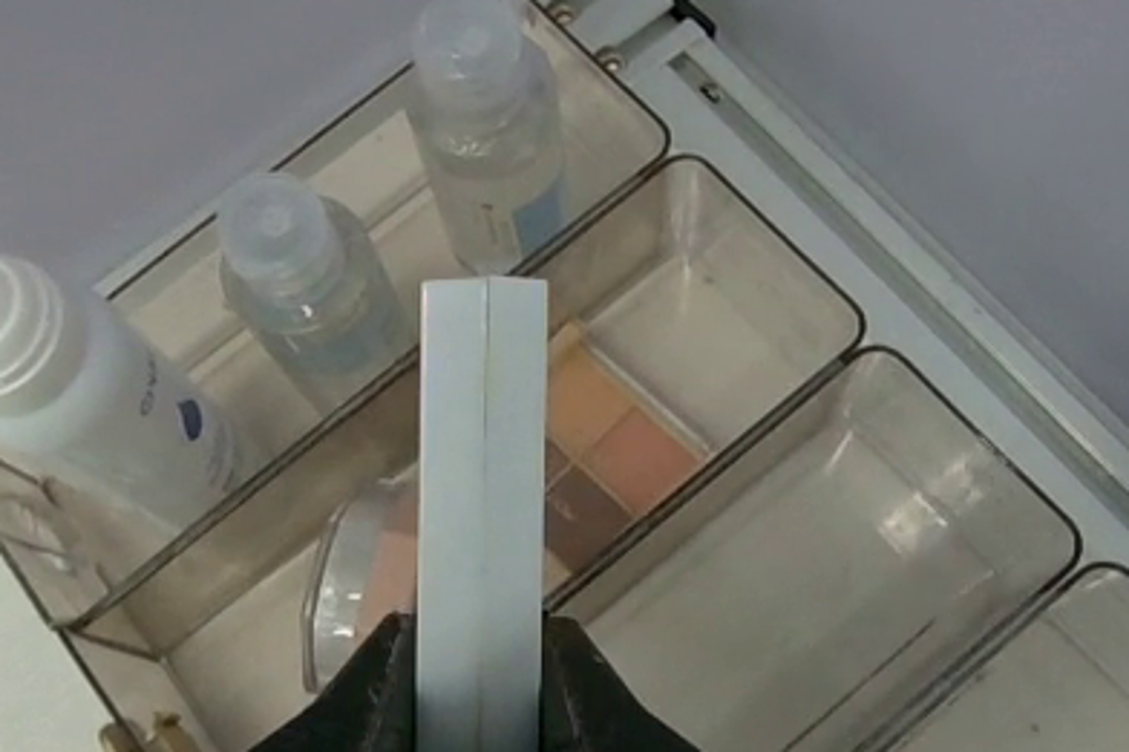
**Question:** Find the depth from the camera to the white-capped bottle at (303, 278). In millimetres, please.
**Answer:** approximately 282 millimetres

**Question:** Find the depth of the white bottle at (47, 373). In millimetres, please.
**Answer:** approximately 248 millimetres

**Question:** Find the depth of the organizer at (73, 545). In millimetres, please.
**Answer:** approximately 342 millimetres

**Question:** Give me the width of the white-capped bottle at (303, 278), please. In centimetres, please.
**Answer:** approximately 3.9 centimetres

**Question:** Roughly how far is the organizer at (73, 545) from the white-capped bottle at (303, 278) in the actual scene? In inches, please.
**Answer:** approximately 4.8 inches

